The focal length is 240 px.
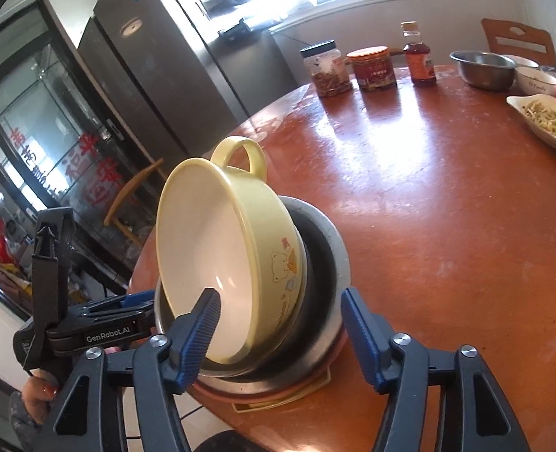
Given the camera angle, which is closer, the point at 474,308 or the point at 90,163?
the point at 474,308

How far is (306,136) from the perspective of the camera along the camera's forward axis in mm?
421

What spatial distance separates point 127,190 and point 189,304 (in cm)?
120.5

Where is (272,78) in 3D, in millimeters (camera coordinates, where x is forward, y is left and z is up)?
(1115, 31, 792)

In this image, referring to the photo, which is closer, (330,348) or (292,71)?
(330,348)

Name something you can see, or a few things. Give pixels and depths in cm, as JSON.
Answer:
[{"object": "tilted yellow bowl", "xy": [224, 251], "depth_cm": 16.2}]

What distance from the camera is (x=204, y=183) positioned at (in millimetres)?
142

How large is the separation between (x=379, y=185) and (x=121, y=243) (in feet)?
5.71

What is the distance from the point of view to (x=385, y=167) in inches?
10.68

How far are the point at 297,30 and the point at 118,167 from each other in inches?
58.38

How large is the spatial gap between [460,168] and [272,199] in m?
0.24

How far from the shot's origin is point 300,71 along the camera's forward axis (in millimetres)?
1241

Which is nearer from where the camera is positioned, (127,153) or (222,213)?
(222,213)

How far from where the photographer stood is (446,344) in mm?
123

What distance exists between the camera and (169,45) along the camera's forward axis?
2.350 ft

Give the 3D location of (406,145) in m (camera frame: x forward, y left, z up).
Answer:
(0.283, -0.176, 0.112)

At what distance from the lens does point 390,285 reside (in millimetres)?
177

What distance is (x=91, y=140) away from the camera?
1.21 metres
